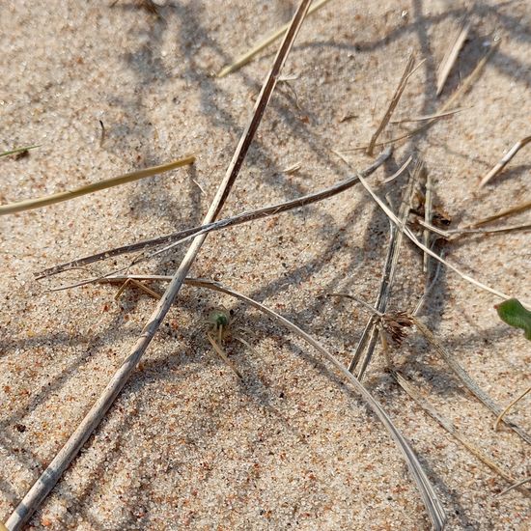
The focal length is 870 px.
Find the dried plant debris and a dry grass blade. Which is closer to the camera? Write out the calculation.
Dried plant debris: pixel (452, 55), depth ≈ 25.2 cm
Dry grass blade: pixel (218, 223), depth ≈ 21.8 cm
Comparison: 21.8 < 25.2
Closer: dry grass blade
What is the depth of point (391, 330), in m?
0.219
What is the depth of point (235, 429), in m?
0.209
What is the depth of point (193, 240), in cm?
22.2
